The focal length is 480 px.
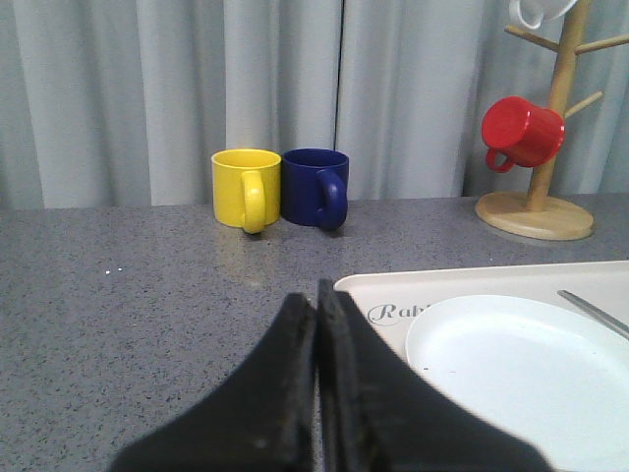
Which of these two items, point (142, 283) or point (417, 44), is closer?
point (142, 283)

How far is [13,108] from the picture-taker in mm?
624

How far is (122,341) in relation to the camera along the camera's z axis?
0.40m

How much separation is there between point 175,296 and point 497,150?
405 mm

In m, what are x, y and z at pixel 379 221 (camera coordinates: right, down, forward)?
(0.087, 0.010, 0.647)

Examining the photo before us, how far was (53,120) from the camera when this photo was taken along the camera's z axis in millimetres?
614

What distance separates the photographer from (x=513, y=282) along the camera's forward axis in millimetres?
499

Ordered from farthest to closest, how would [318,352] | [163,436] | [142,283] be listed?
1. [142,283]
2. [318,352]
3. [163,436]

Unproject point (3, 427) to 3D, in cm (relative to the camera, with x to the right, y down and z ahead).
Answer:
(-20.1, 13.8, 31.2)

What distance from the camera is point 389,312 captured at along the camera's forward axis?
1.461ft

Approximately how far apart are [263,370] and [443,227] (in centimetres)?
57.9

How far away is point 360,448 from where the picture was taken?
69mm

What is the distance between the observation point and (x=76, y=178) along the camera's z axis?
650 mm

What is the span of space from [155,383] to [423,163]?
0.50 meters

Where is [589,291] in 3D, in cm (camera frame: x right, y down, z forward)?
(27.6, 7.8, 49.0)

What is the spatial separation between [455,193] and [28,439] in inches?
24.11

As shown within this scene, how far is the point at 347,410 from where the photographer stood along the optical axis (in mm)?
79

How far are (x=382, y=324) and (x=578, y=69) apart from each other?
0.53 m

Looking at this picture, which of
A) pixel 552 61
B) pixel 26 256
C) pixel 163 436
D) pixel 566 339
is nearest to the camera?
pixel 163 436

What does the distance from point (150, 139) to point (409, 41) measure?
1.213 feet

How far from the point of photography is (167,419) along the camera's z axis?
12.66 inches

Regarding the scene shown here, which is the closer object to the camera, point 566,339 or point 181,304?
point 566,339

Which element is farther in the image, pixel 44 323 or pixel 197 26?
pixel 197 26
